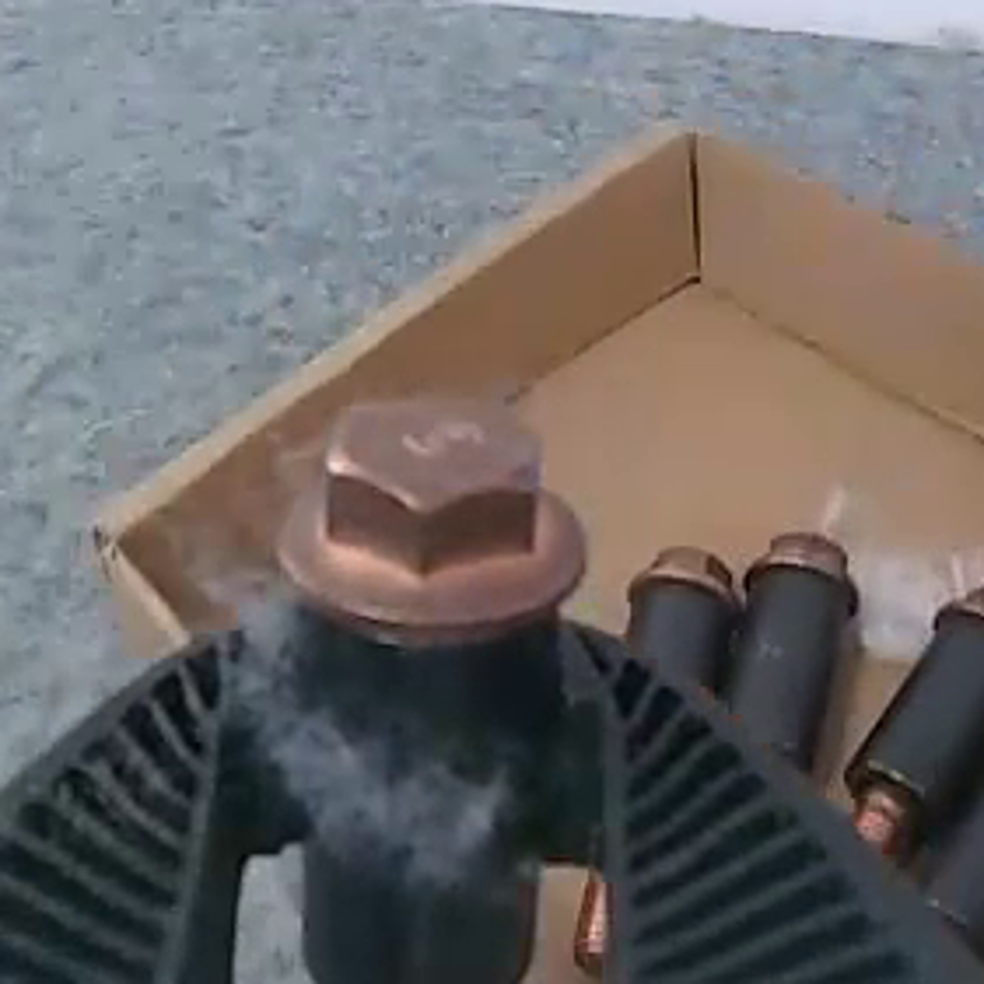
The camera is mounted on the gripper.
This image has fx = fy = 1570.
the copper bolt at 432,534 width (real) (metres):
0.020
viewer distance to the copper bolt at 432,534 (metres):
0.104
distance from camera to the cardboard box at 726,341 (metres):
0.337
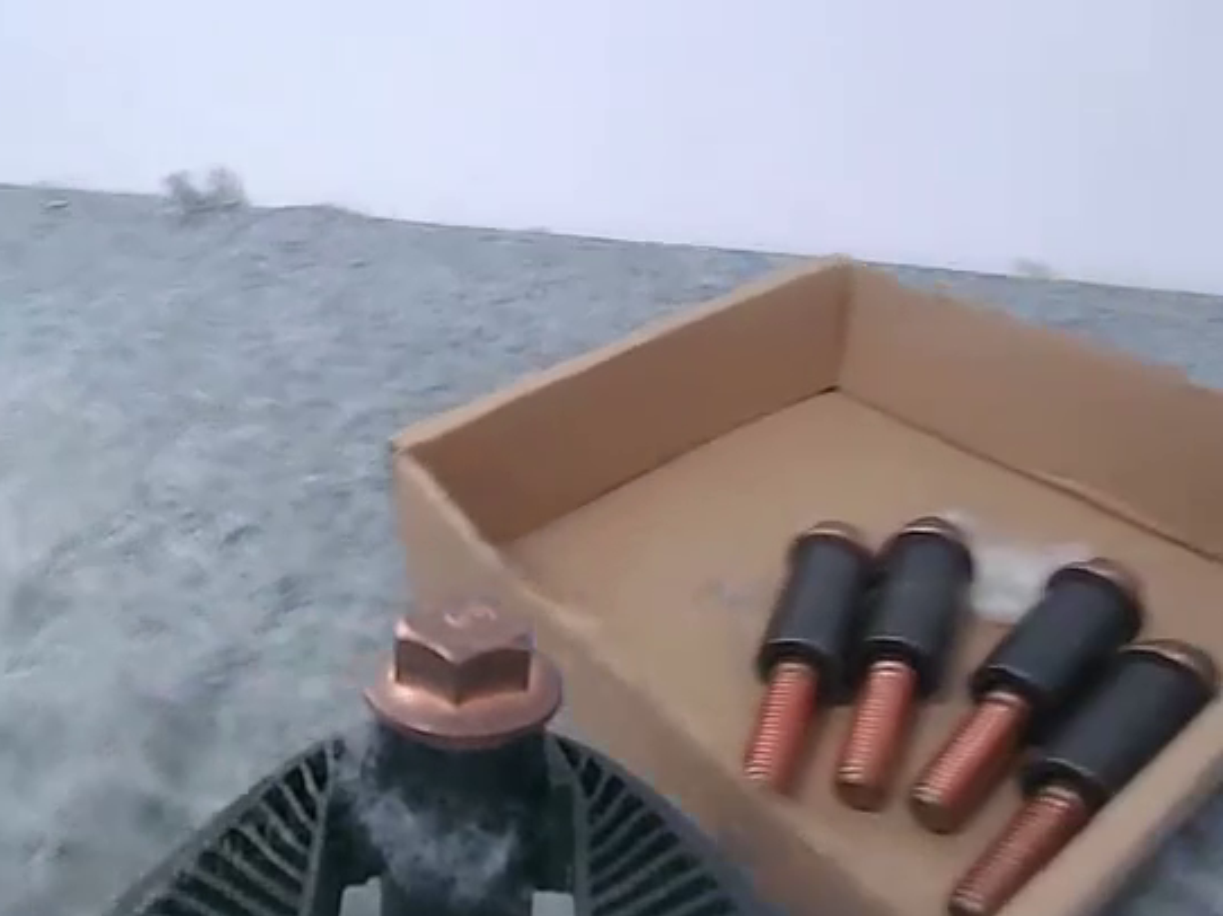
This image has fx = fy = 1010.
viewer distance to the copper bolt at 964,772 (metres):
0.186
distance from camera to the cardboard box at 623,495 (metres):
0.271
